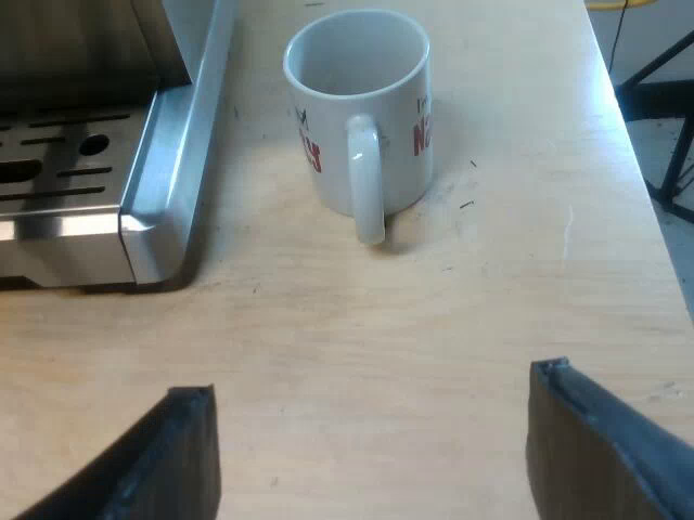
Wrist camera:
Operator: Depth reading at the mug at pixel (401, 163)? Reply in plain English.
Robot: Approximately 0.387m.
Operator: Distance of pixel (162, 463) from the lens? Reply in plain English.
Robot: About 0.090m.
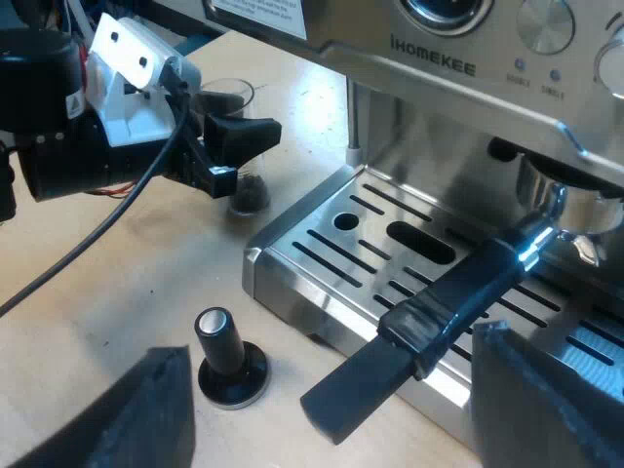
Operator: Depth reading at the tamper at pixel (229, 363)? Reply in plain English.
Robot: Approximately 0.399m.
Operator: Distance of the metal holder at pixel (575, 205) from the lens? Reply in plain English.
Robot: About 0.276m.
